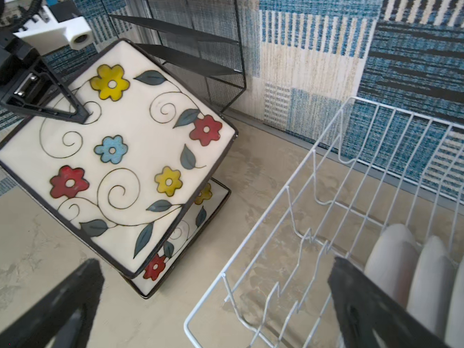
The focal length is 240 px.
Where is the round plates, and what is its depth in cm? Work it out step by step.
Location: (428, 282)
Endpoints: (411, 282), (451, 290)
Size in the image = √((451 - 411)² + (290 - 282)²) = 41 px
True size ≈ 3.0 cm
Depth = focal length · true size / size in the image = 240 · 3.0 / 41 = 17.6 cm
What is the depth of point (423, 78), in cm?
36.5
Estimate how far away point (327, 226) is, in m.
0.409
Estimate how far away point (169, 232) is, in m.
0.284
